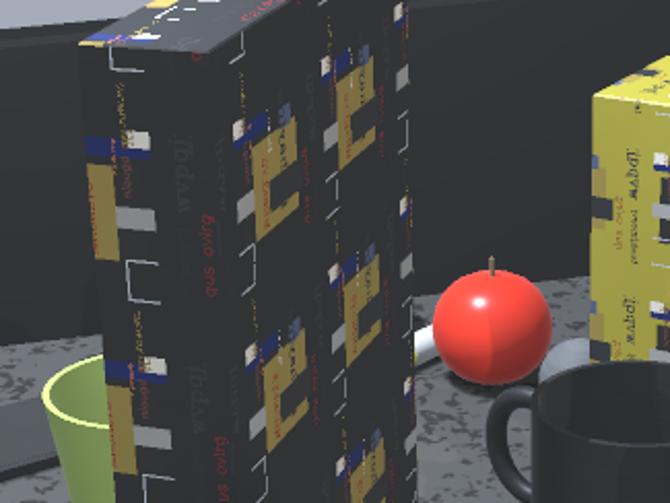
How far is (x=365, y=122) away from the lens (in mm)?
865

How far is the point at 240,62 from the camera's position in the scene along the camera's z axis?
0.738 meters

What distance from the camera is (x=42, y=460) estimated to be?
106.3 centimetres

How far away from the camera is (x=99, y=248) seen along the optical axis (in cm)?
75.6

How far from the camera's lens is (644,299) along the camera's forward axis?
99.2cm

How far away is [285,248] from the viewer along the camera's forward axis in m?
0.794
